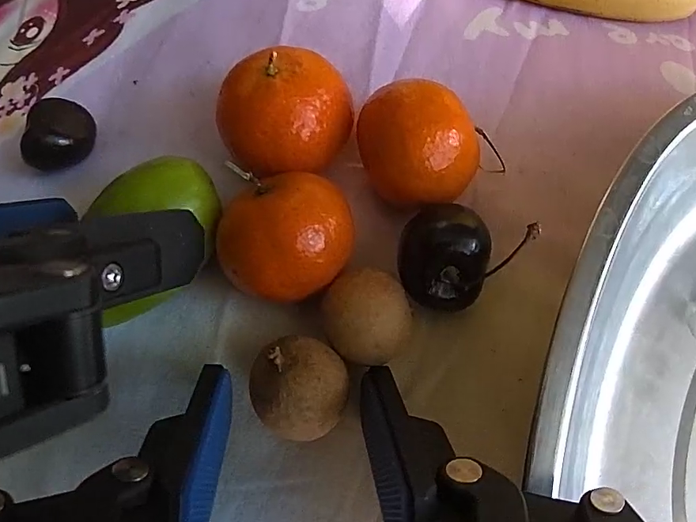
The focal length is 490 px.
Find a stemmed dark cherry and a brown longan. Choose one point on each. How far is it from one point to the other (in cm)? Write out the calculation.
Stemmed dark cherry: at (444, 255), depth ≈ 11.5 cm
Brown longan: at (300, 387), depth ≈ 11.0 cm
Gap across the image ≈ 4.7 cm
Depth gap = 11.5 - 11.0 = 0.5 cm
Total distance = sqrt(gap across the image^2 + depth gap^2) = sqrt(4.7^2 + 0.5^2) = 4.7 cm
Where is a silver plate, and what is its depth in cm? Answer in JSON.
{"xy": [599, 247], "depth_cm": 9.4}
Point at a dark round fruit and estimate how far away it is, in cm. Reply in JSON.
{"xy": [58, 134], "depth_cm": 15.6}
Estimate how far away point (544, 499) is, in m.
0.072
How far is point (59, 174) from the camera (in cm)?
16.9
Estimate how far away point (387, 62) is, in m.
0.159
